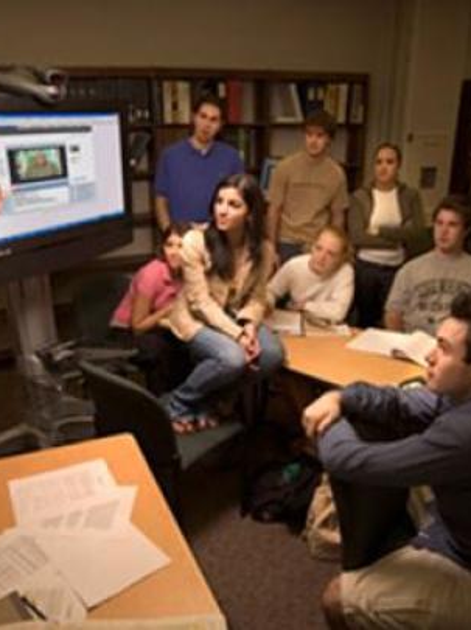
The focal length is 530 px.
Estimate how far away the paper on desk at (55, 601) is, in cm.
95.9
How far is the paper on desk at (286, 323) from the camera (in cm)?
249.2
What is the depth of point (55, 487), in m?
1.280
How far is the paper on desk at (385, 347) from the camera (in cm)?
218.6
